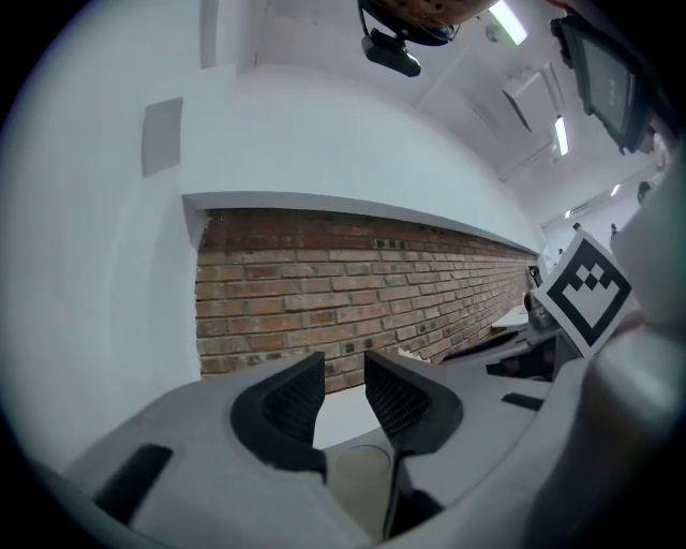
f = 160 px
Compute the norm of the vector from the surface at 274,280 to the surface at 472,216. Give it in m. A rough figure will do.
I get 1.22 m.
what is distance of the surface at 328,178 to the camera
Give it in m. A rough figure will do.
The depth is 0.52 m.
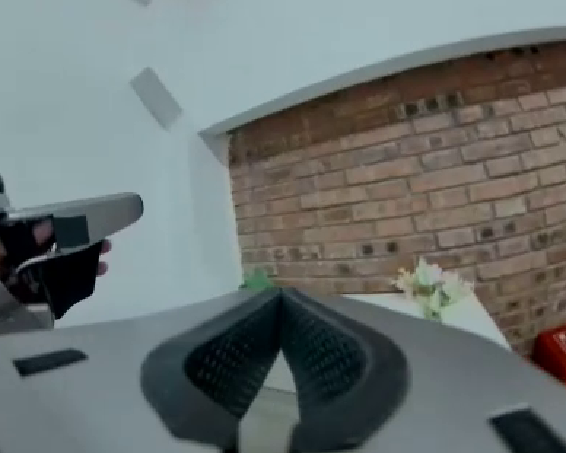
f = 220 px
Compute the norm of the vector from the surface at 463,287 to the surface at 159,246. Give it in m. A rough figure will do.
I get 0.96 m.
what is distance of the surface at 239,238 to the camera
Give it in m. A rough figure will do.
The depth is 0.91 m.
